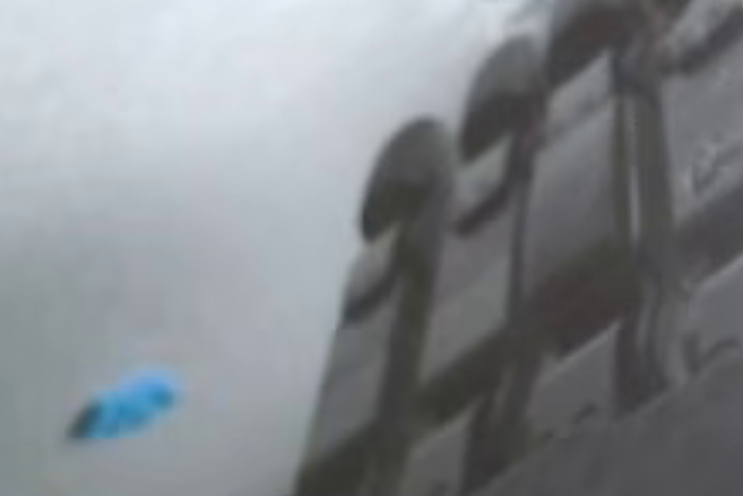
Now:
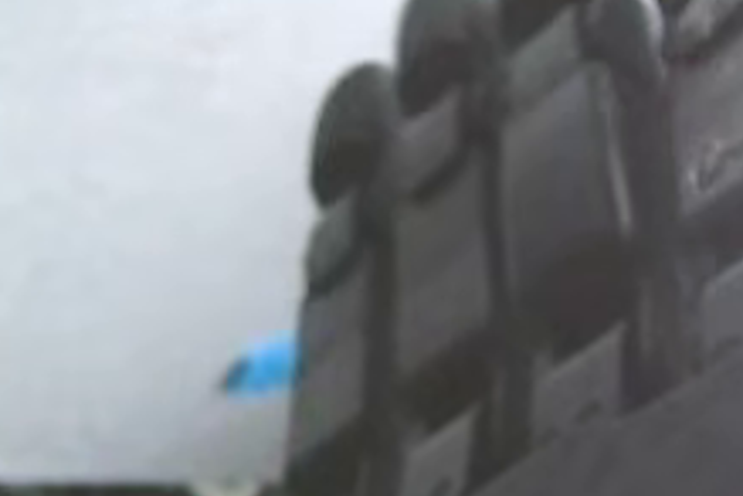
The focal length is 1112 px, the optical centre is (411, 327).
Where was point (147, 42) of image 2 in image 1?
out of view
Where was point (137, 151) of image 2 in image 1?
out of view
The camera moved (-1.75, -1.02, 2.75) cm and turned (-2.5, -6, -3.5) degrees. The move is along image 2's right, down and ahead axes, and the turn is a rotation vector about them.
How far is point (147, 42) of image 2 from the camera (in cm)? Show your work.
Same point in image 1: out of view, so can't triangulate
Depth by eye ≈ 28.6 cm
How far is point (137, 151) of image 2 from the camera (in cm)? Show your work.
Same point in image 1: out of view, so can't triangulate
Depth by eye ≈ 33.0 cm
